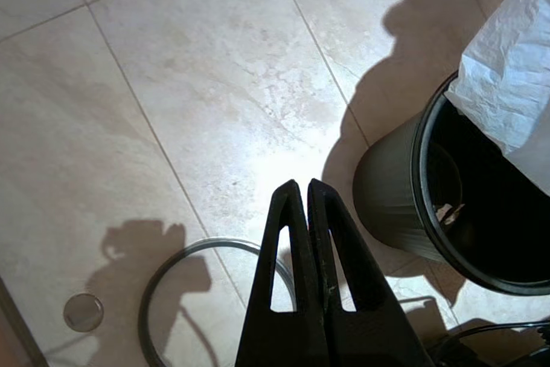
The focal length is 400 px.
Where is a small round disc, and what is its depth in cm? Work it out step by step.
Position in the image: (83, 312)
Endpoints: (63, 312), (104, 312)
Span in the image = 104 - 63 = 41 px
Physical span: about 6.1 cm
Distance = focal length * physical span / span in the image = 400 * 6.1 / 41 = 59.5 cm
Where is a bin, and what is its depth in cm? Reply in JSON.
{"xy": [389, 193], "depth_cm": 49.0}
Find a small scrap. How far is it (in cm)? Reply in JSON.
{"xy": [447, 211], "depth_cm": 64.8}
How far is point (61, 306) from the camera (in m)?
0.608
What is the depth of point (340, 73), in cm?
66.9
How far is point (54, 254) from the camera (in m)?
0.609
